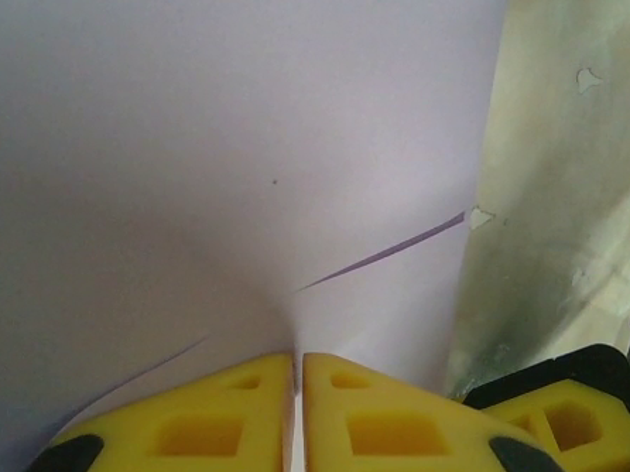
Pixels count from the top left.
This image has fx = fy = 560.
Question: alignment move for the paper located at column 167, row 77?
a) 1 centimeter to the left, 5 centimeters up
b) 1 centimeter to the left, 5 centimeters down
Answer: a

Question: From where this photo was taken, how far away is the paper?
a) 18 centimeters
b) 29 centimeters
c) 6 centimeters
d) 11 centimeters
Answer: c

